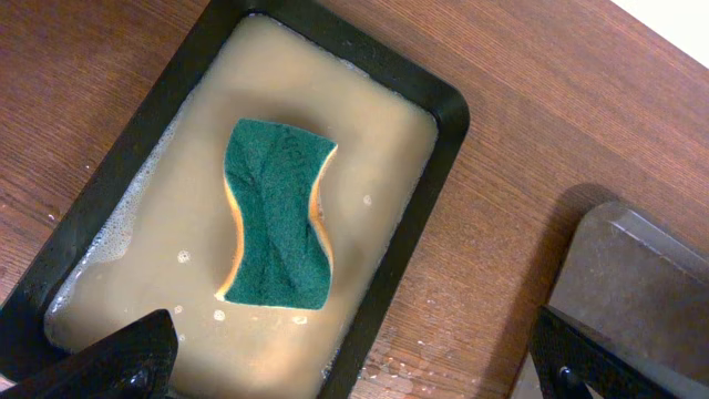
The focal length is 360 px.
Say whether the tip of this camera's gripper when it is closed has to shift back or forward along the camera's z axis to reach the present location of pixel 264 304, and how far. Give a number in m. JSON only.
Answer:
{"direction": "forward", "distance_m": 0.120}

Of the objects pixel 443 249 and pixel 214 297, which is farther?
pixel 443 249

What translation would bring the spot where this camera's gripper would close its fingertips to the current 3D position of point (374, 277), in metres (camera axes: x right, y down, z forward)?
(0.016, 0.022, 0.167)

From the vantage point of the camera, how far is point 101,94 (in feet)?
0.799

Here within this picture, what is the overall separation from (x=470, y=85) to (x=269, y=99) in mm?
171

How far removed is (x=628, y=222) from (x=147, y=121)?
39.1 centimetres

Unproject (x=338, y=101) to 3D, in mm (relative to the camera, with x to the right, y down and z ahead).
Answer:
(-12, -76, 275)

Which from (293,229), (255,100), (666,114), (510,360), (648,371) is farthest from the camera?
(666,114)

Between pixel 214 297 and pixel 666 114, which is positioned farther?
pixel 666 114

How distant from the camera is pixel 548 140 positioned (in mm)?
322

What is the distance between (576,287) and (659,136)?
0.603 ft

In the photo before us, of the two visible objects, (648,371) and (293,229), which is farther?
(293,229)

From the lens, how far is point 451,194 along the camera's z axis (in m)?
0.293

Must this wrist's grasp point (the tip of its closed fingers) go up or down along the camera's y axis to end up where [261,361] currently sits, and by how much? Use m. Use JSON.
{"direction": "down", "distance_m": 0.074}

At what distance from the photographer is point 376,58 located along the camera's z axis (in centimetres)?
26.5

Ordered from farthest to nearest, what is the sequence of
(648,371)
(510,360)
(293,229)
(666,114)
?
(666,114) > (510,360) > (293,229) > (648,371)

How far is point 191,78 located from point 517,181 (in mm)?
269

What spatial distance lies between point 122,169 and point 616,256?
0.395m

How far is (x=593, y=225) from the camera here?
0.314m

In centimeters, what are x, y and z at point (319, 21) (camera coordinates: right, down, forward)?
(-2.5, -12.9, 25.7)

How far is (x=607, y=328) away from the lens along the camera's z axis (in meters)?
0.306

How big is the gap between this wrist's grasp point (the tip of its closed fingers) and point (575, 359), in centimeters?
5.2

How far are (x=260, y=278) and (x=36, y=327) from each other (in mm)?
133

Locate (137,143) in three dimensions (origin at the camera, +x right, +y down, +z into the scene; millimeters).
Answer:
(-136, -36, 223)

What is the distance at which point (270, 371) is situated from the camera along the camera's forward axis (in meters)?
0.240

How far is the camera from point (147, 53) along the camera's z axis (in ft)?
0.835

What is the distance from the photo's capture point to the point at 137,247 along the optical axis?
0.761 ft
